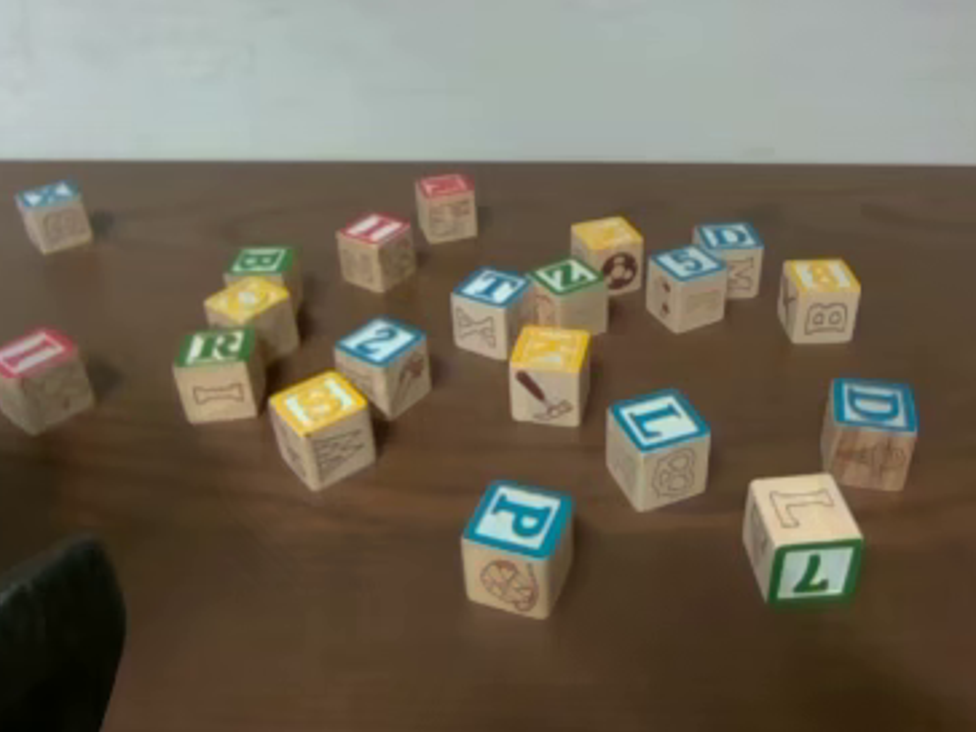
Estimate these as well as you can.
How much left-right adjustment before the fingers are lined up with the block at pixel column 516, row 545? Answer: Left 13 mm
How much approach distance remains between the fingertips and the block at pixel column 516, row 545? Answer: Roughly 150 mm
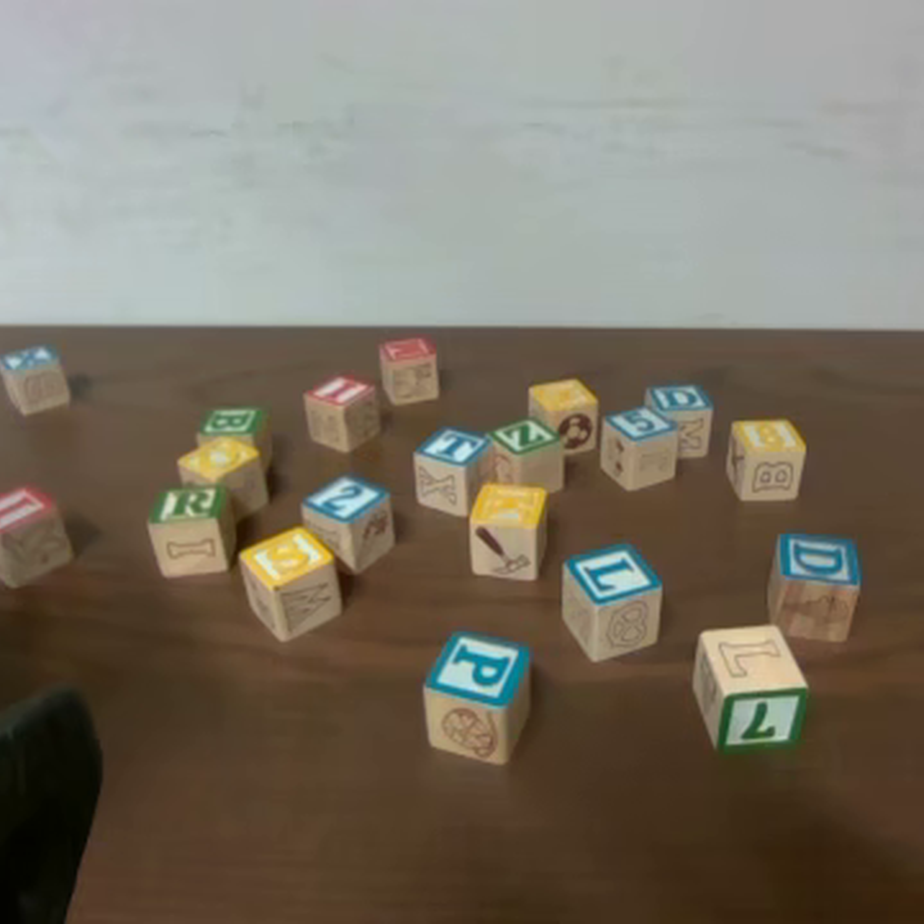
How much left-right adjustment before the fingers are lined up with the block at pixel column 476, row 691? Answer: Left 13 mm
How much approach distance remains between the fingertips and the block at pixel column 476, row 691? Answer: Roughly 151 mm
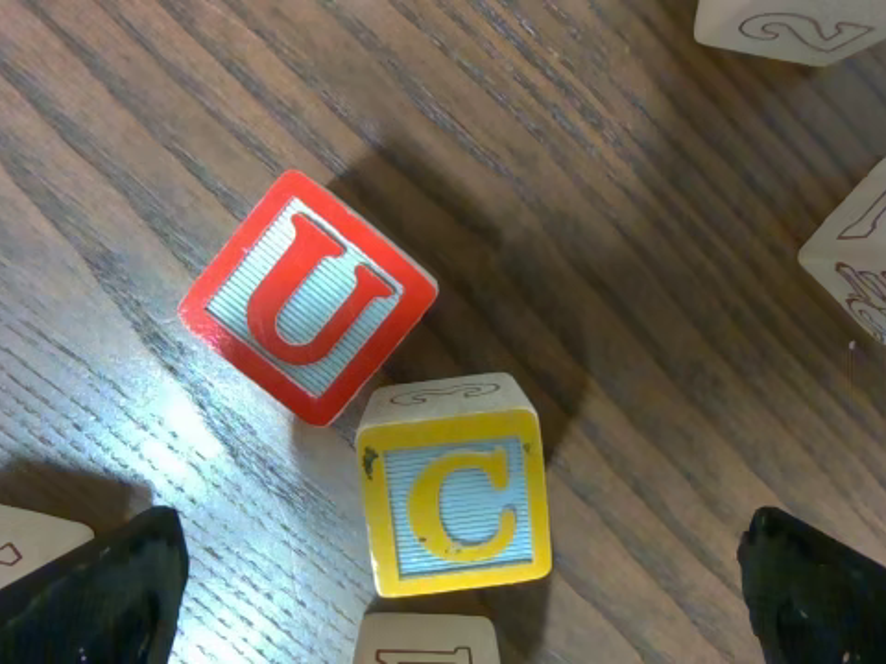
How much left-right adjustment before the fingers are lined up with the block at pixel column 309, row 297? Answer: Left 22 mm
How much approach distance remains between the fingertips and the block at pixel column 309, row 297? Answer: Roughly 15 mm
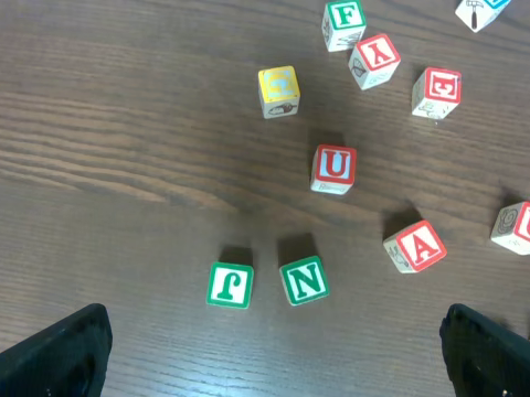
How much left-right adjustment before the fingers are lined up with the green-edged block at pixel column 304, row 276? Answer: Right 23 mm
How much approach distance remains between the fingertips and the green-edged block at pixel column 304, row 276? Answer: Roughly 136 mm
